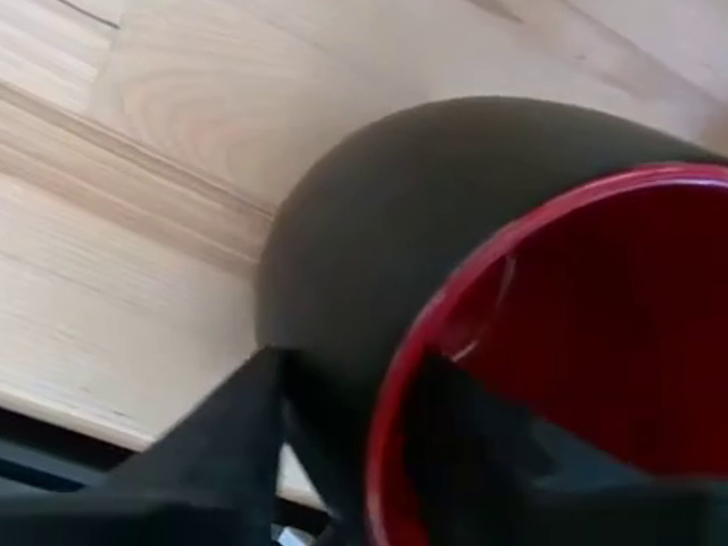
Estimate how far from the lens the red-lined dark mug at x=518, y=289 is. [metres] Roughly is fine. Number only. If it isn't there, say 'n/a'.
0.17
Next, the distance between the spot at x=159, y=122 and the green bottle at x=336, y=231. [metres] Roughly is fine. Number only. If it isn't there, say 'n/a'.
n/a
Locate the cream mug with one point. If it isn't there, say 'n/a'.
n/a
